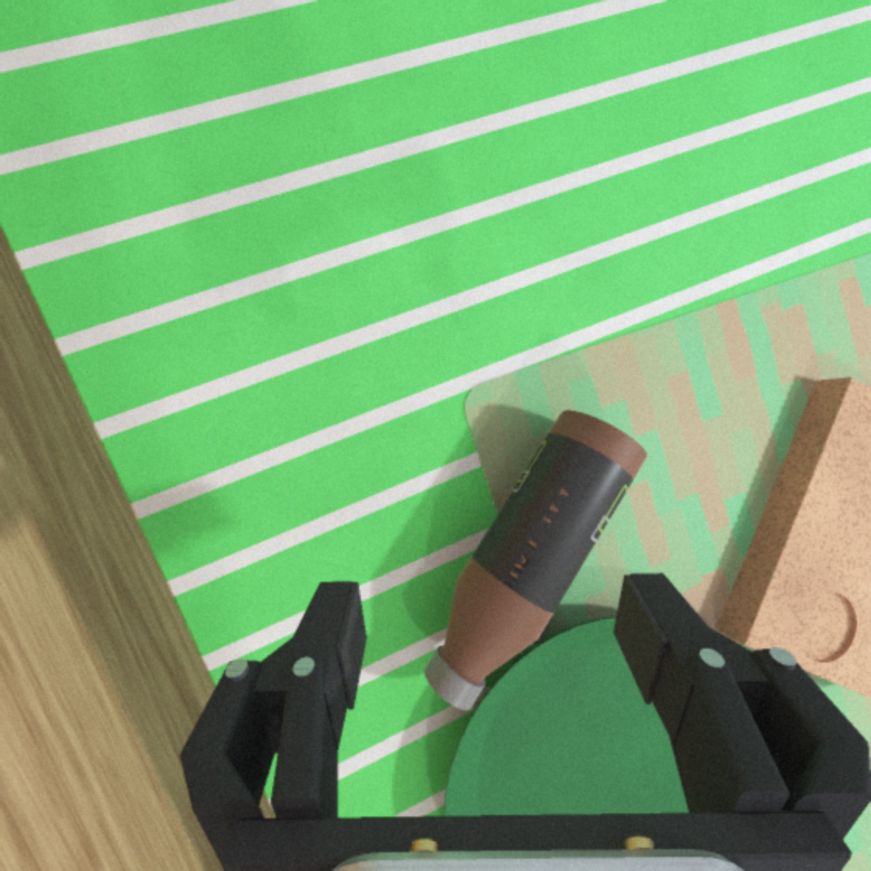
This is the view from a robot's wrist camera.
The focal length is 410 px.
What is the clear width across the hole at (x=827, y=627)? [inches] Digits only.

1.8

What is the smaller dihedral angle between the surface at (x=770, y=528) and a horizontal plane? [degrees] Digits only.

90

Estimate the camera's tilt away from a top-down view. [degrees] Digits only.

10

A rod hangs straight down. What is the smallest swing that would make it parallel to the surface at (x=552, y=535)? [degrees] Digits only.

74

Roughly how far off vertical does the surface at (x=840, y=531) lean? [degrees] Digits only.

90

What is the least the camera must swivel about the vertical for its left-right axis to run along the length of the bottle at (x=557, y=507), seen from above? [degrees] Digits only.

57

